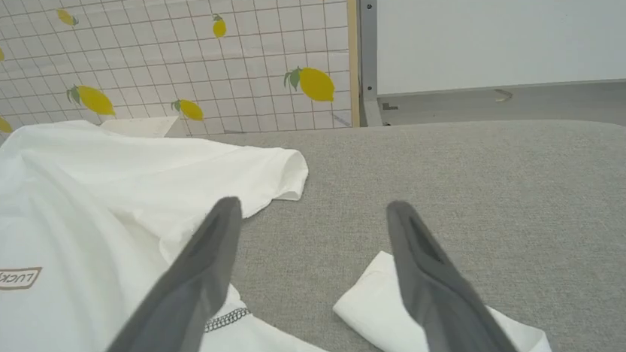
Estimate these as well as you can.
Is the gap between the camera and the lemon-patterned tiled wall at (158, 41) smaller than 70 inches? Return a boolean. True
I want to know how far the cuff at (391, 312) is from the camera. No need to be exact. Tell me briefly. Around 9 inches.
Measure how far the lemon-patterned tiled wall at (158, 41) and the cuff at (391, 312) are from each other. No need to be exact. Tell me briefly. Estimated: 34 inches.
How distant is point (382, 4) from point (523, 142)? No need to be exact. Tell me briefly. Straight line: 28 inches.
